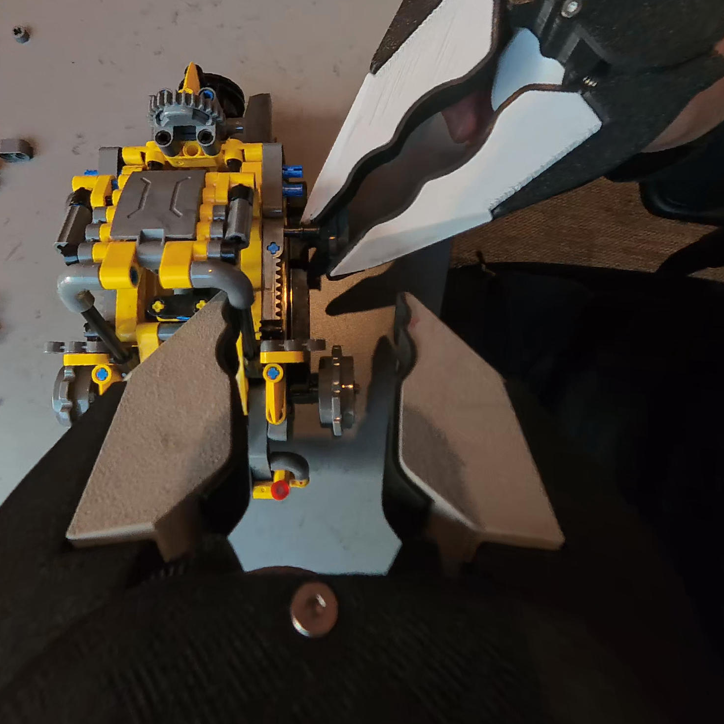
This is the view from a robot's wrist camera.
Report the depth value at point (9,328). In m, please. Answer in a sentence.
The distance from the camera to point (9,328) is 0.186 m.
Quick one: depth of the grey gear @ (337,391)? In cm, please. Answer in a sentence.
The z-distance from the camera to the grey gear @ (337,391) is 14.7 cm.
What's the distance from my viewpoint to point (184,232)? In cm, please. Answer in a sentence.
From the viewpoint of this photo, point (184,232) is 11.2 cm away.
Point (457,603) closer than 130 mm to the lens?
yes
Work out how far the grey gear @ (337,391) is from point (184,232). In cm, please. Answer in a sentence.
Point (184,232) lies at a distance from the grey gear @ (337,391) of about 7.5 cm.
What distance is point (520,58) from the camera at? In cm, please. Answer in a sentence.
Measured from the camera, point (520,58) is 14.7 cm away.
